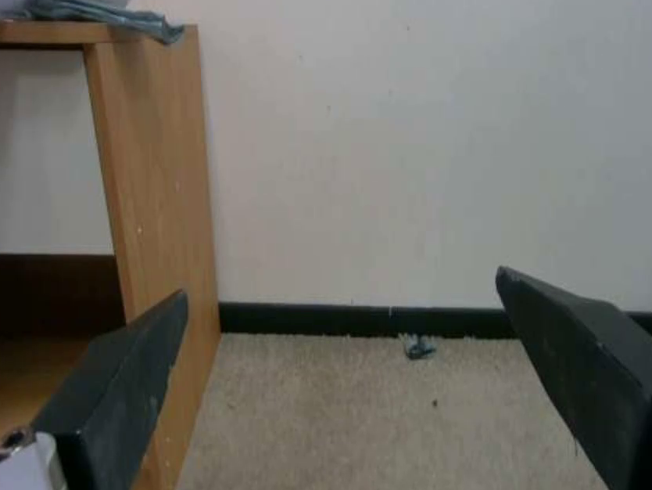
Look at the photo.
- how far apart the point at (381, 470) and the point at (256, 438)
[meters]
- 0.20 meters.
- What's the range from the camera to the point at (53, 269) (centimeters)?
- 73 centimeters.
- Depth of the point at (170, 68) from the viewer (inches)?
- 20 inches.
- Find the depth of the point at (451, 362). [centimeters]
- 76 centimeters.
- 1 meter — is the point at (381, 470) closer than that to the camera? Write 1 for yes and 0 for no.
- 1
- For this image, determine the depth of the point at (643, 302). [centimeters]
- 85 centimeters.
